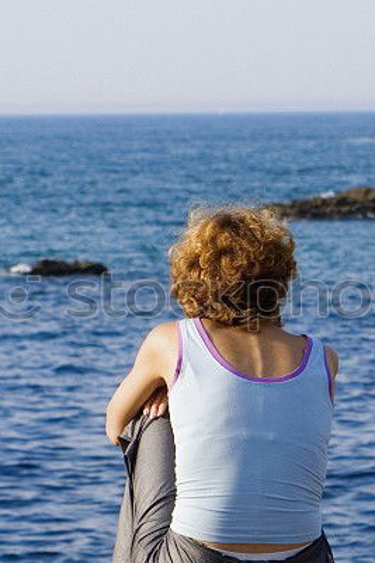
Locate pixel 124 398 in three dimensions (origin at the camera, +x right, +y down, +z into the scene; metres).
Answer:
(-0.21, 0.39, 4.97)

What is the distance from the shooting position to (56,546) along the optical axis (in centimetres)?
1160

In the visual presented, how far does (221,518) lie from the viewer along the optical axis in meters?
4.63

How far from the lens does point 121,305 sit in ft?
88.7

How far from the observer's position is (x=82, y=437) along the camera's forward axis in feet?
50.9

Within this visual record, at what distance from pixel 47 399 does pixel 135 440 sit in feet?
41.6

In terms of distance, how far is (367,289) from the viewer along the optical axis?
28780 mm

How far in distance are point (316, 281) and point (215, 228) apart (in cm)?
2587

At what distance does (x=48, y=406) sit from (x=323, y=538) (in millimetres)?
12479

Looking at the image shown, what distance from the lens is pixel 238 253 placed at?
473 cm

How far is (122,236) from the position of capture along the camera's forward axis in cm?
4219

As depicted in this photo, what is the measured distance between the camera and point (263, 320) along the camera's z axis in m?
4.77

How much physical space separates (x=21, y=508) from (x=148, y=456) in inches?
312

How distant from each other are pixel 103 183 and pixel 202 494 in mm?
65418

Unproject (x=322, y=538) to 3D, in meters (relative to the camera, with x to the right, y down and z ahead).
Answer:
(0.45, 0.85, 4.85)

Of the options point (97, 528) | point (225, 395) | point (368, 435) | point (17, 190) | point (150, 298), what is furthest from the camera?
point (17, 190)

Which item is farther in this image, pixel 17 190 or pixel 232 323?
pixel 17 190

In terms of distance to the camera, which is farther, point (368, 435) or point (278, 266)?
point (368, 435)

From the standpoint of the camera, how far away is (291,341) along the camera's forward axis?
477cm

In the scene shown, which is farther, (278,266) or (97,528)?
(97,528)

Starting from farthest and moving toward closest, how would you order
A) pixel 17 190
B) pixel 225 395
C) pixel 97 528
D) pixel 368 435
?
pixel 17 190
pixel 368 435
pixel 97 528
pixel 225 395

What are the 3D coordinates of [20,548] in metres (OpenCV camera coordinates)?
(-1.31, 2.10, 11.56)

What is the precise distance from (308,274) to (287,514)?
1075 inches
